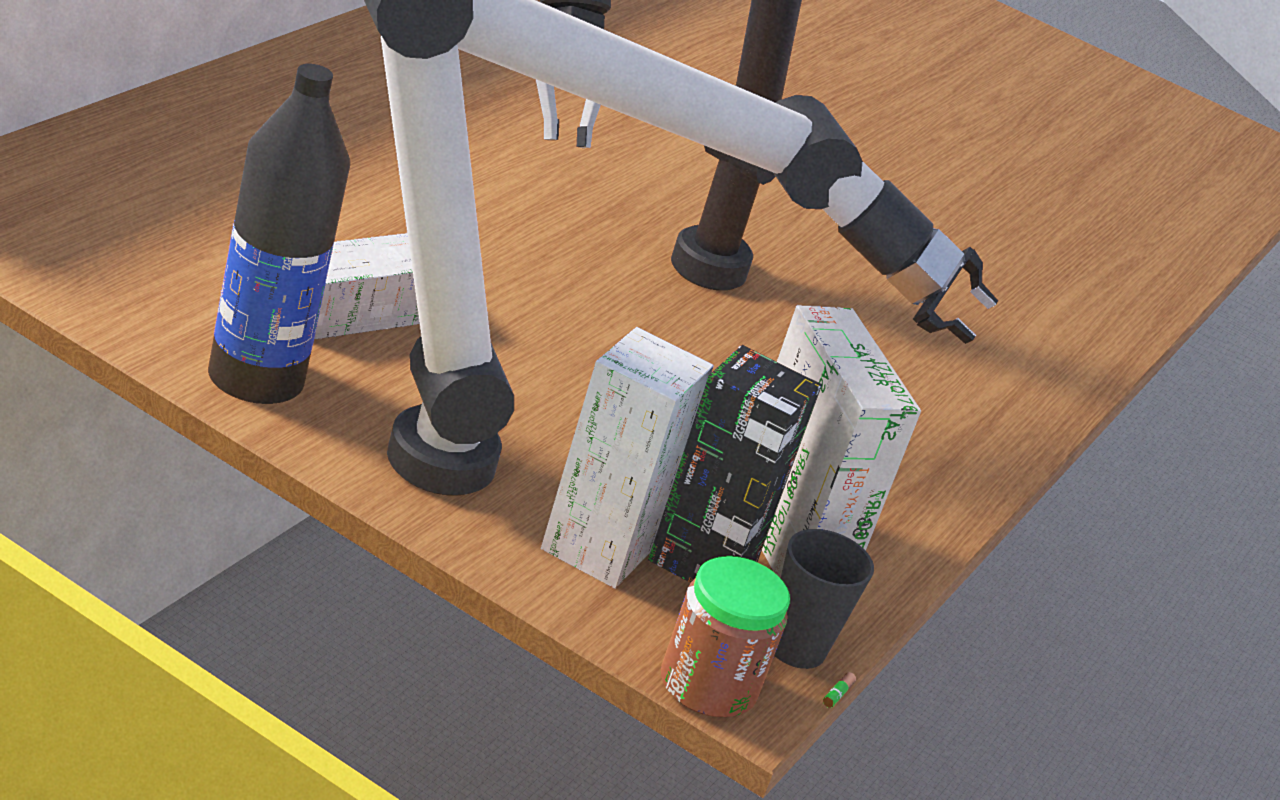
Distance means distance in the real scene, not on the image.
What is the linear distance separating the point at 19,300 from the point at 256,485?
1.10 metres

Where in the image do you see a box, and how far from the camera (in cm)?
(625, 455), 180.5 cm

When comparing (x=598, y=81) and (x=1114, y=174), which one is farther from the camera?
(x=1114, y=174)

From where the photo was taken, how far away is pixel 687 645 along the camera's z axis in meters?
1.74

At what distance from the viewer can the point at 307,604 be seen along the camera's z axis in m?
3.10

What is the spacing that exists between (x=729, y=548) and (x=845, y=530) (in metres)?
0.10

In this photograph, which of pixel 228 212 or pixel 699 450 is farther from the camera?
pixel 228 212

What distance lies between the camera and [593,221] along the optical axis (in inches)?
94.27

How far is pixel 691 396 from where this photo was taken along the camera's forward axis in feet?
5.91

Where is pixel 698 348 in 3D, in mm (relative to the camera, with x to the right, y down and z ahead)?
(60, -53, 2230)

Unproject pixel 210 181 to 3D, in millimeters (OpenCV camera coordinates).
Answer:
(-443, -225, 2255)

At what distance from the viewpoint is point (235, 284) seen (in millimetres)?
1903

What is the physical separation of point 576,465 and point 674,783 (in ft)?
4.11

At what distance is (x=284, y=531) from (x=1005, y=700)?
111.8 cm

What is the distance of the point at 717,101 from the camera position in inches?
73.82

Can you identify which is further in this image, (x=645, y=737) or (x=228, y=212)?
(x=645, y=737)

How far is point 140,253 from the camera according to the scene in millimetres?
2109

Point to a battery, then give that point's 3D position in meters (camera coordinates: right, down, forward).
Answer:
(839, 689), at (0.166, 0.240, 1.817)

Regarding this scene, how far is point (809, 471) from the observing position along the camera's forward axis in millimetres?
1887
